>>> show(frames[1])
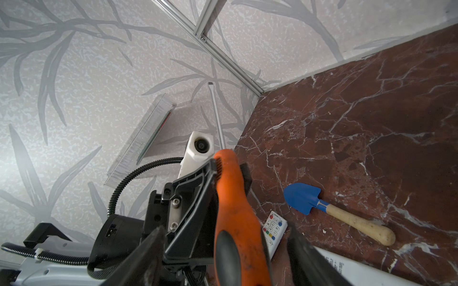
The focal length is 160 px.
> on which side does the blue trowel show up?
right
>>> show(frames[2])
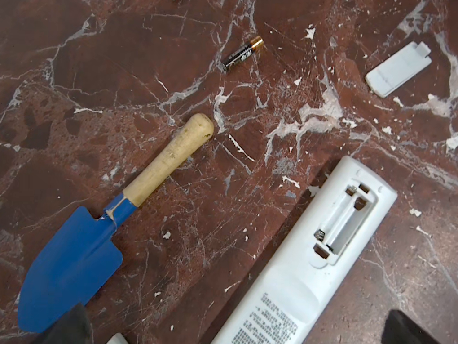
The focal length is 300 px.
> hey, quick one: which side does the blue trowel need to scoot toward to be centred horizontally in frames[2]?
right
